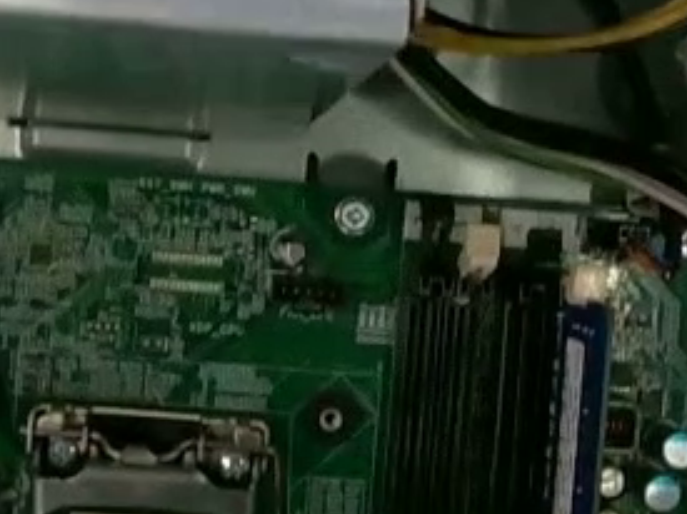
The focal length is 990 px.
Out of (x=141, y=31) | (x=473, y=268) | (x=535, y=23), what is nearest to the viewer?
(x=141, y=31)

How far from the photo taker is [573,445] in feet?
0.647

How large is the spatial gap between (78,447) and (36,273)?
3.8cm

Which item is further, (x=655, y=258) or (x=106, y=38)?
(x=655, y=258)

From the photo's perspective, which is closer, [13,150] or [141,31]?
[141,31]

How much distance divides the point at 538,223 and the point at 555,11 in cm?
5.0

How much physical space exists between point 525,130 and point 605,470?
0.072 meters

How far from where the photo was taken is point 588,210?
0.714 ft

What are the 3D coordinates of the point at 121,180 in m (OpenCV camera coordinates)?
(-0.047, -0.016, 0.207)

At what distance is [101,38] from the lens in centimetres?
7.4

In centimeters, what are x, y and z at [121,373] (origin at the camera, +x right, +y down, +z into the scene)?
(-4.8, 2.5, 21.0)

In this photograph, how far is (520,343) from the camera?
0.213m

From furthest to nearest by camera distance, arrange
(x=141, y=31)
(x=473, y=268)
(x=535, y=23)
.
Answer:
(x=535, y=23) > (x=473, y=268) > (x=141, y=31)

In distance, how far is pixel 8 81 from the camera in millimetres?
127

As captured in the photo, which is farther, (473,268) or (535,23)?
(535,23)

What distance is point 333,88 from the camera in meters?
0.103

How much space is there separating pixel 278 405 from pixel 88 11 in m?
0.155

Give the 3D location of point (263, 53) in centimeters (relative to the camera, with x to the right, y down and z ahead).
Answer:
(-0.7, -1.7, 7.9)

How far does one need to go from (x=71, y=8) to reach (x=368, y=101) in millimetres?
157

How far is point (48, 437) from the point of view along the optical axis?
20.4cm

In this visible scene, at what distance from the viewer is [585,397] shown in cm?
19.2

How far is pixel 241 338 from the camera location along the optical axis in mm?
212

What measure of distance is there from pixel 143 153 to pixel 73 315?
38 millimetres
